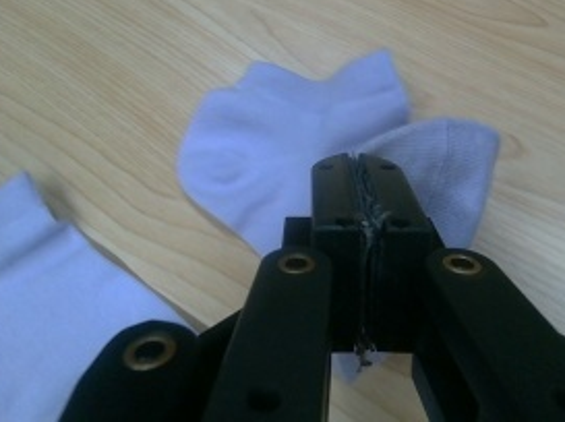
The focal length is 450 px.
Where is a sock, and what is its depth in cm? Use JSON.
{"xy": [282, 121], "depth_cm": 19.1}
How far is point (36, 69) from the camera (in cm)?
22.4
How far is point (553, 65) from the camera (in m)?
0.194
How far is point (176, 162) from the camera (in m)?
0.194
